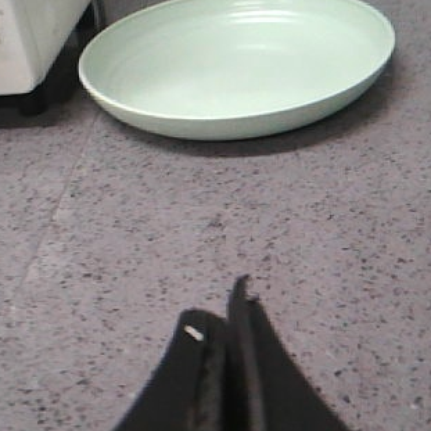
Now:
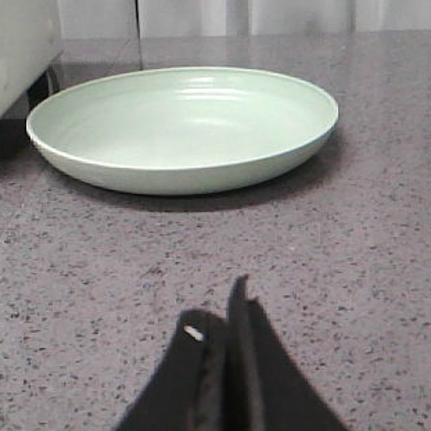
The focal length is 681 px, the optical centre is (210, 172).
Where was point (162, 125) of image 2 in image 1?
[212, 56]
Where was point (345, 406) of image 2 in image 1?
[406, 365]
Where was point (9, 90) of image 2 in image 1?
[58, 33]
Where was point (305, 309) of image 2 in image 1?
[364, 262]
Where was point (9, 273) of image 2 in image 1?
[77, 230]
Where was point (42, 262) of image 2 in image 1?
[107, 217]
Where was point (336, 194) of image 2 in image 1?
[392, 129]
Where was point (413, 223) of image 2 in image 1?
out of view
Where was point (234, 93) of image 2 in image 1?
[284, 15]
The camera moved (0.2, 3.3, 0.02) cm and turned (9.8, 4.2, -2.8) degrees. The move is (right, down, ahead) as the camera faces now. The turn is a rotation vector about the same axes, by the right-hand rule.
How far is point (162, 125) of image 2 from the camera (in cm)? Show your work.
Match in image 1: (212, 56)
Lens distortion: small
With the camera's turn undone = (212, 56) rotated by (-9.8, -4.2, 2.8) degrees = (165, 172)
Disparity in y = 172 - 125 = 47 px
Pixels from centre = 172 - 172 = 0 px
Depth = (focal length * move down - pixels from centre * move ahead) / disparity = (681 * 3.3 - 0 * 0.02) / 47 = (2247.3 - 0) / 47 = 2247.3 / 47 = 47.8 cm
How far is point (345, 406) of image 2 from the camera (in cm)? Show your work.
Match in image 1: (406, 365)
Lens distortion: small
With the camera's turn undone = (406, 365) rotated by (-9.8, -4.2, 2.8) degrees = (351, 503)
Disparity in y = 503 - 406 = 97 px
Pixels from centre = 503 - 172 = 331 px
Depth = (focal length * move down - pixels from centre * move ahead) / disparity = (681 * 3.3 - 331 * 0.02) / 97 = (2247.3 - 6.62) / 97 = 2240.68 / 97 = 23.1 cm
